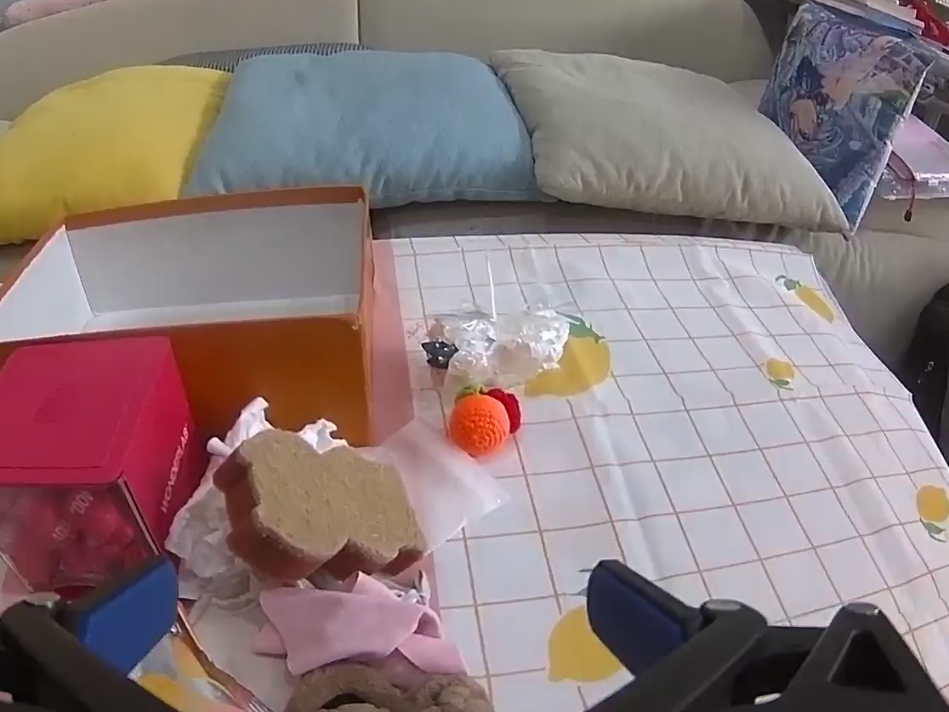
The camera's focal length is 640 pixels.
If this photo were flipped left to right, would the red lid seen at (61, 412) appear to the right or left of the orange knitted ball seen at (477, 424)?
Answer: right
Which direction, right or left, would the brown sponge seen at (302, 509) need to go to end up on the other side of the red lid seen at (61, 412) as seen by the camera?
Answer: left
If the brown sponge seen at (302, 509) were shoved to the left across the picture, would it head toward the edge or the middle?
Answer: the edge
